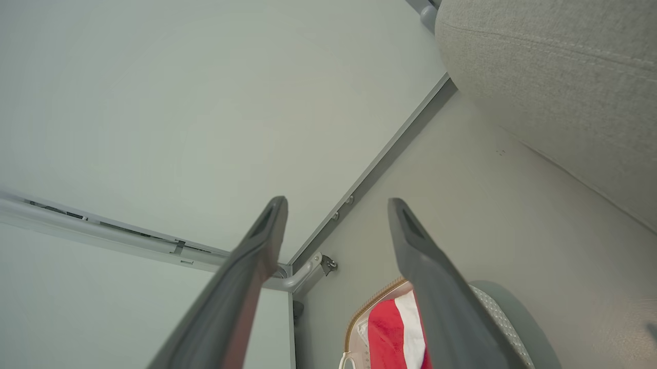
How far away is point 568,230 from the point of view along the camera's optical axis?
39.1cm

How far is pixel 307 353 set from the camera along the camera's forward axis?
836mm

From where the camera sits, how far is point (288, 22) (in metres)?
0.546

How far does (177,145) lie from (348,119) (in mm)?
467

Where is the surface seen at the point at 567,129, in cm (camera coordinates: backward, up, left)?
(-21.4, 4.7, -21.1)

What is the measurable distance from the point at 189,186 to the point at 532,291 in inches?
33.14

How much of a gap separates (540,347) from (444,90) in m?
0.658

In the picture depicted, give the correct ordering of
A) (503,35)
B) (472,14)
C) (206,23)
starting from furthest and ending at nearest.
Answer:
(206,23), (472,14), (503,35)

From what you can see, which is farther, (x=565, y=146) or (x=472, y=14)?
(x=472, y=14)

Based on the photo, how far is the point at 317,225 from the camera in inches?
36.68

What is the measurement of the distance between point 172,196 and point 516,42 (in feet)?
2.803

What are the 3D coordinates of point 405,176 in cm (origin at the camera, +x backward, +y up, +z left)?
(-75.8, 2.2, -23.4)

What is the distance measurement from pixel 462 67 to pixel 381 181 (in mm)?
541

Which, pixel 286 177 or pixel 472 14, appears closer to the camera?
pixel 472 14

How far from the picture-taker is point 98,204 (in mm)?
729

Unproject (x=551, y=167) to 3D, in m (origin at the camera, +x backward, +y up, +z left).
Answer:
(-0.444, 0.028, -0.403)

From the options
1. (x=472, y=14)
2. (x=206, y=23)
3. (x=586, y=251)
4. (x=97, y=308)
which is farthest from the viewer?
(x=97, y=308)

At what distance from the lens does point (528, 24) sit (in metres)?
0.211

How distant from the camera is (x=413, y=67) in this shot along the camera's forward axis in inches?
25.27

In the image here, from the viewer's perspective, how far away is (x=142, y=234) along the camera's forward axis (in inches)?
32.49

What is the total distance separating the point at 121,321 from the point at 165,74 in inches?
23.61

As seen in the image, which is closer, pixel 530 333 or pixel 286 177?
pixel 530 333

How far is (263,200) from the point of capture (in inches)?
32.19
